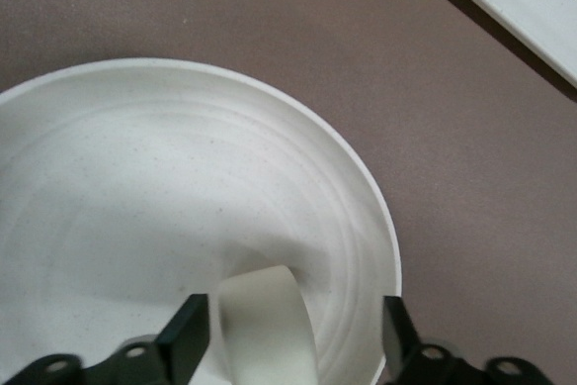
If the robot was trying to centre the plate located at column 149, row 187, did its aim overshoot to the left?
Answer: no
Turning the photo upside down by flipping it top to bottom, on which side would the plate located at column 149, row 187 appear, right or left?
Answer: left
